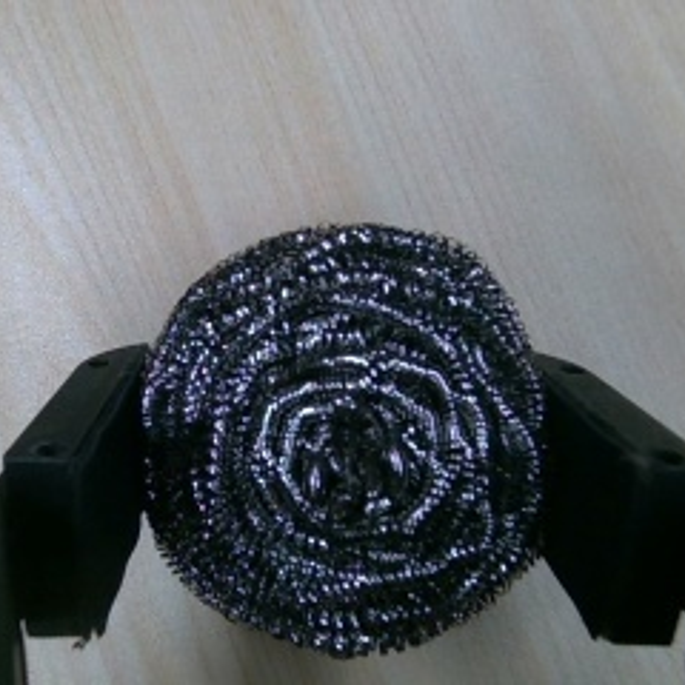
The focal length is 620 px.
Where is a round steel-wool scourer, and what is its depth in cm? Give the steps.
Location: (343, 392)
Edges: (149, 440), (535, 440)
Apparent span = 535 - 149 = 386 px
Physical span ≈ 4.3 cm
Distance = focal length * physical span / apparent span = 620 * 4.3 / 386 = 6.9 cm
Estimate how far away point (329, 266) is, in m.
0.069
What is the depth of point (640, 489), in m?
0.062
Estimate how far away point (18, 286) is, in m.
0.118
